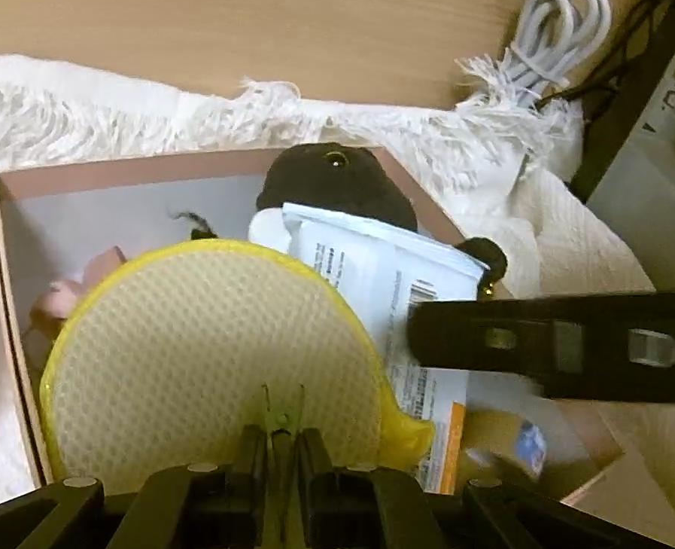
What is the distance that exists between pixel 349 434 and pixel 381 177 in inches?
5.03

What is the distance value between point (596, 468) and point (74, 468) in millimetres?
178

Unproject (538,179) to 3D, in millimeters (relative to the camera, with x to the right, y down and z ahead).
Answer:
(127, -60, 336)

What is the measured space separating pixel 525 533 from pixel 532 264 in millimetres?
266

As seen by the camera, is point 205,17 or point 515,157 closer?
point 205,17

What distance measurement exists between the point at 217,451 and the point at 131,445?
0.021 m

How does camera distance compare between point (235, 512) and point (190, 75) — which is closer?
point (235, 512)

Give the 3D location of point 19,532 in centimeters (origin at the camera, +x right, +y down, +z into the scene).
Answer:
(-5.0, 4.0, 7.2)

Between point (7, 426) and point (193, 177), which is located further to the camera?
point (193, 177)

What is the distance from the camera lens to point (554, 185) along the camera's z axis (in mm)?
327

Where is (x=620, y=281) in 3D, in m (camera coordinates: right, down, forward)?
(0.159, 0.001, 0.289)

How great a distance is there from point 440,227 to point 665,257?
0.158 metres

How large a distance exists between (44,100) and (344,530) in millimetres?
217

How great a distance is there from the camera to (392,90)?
1.057ft

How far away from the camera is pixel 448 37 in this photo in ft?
1.015

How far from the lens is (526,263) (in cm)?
32.2

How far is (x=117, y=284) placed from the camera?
0.417 feet

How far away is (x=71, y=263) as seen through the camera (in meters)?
0.220

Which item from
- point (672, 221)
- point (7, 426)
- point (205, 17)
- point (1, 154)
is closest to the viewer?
point (7, 426)

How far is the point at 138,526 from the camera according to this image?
7.5 centimetres

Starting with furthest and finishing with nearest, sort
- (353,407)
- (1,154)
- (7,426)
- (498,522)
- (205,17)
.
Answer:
(205,17) → (1,154) → (7,426) → (353,407) → (498,522)

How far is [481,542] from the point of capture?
7.9 cm

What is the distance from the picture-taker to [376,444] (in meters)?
0.144
